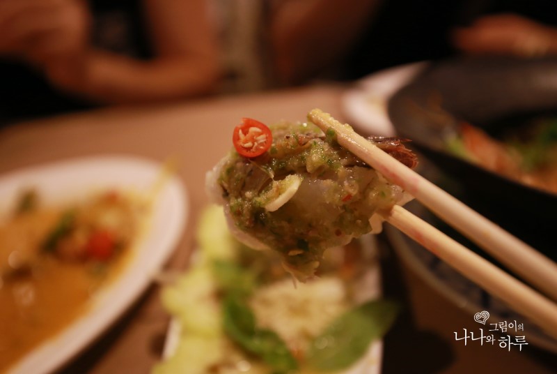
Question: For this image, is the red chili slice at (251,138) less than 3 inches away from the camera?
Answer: no

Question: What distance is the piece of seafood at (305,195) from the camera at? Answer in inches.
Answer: 4

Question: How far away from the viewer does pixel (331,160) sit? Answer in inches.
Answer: 4

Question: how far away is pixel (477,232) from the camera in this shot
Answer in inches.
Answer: 4

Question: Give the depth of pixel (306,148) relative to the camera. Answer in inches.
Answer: 4

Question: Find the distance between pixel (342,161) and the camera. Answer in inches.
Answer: 4

